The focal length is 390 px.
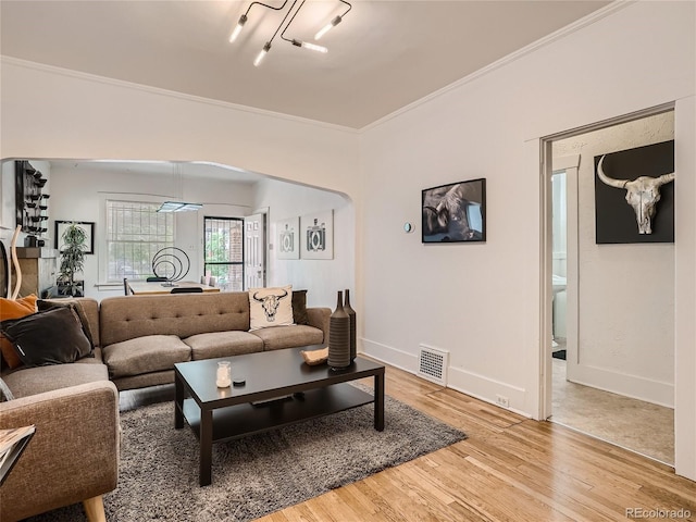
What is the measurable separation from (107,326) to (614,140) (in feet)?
15.3

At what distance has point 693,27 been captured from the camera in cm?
208

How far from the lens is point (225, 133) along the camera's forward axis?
3.97 m

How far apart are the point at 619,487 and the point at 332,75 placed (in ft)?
11.1

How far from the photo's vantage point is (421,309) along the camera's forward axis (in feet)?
12.8

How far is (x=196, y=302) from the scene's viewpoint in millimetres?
3738

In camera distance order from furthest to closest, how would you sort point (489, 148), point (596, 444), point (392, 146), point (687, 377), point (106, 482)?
1. point (392, 146)
2. point (489, 148)
3. point (596, 444)
4. point (687, 377)
5. point (106, 482)

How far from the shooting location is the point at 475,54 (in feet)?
9.73

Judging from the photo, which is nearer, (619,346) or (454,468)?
(454,468)

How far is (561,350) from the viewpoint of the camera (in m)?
4.89

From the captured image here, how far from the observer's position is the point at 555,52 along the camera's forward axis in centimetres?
272

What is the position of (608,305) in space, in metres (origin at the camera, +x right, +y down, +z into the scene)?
(2.32, 0.39, 3.47)

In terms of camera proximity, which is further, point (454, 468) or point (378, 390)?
point (378, 390)

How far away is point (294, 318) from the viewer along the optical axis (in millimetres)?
4020

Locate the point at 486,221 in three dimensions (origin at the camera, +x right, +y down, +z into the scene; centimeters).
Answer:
(114, -33, 321)

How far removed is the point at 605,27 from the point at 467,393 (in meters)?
2.81

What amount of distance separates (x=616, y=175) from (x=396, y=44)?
222 cm

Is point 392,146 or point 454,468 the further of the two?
point 392,146

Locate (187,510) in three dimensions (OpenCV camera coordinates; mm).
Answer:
(-733, 1140, 1785)

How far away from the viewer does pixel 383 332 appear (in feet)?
14.6

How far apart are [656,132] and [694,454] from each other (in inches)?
96.8

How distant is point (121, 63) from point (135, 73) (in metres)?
0.17

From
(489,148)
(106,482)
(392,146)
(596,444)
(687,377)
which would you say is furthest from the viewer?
(392,146)
